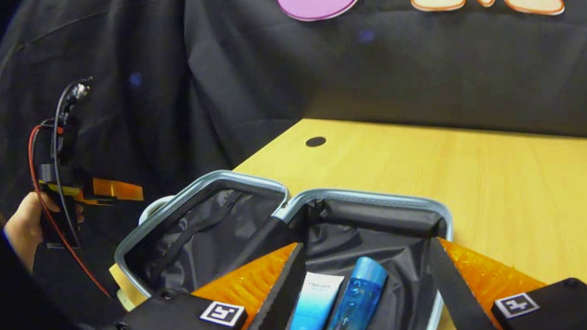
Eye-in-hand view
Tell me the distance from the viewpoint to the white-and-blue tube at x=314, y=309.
25.8 cm.
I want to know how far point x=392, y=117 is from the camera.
63.0 cm.
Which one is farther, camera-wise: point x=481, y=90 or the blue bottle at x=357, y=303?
Point x=481, y=90.
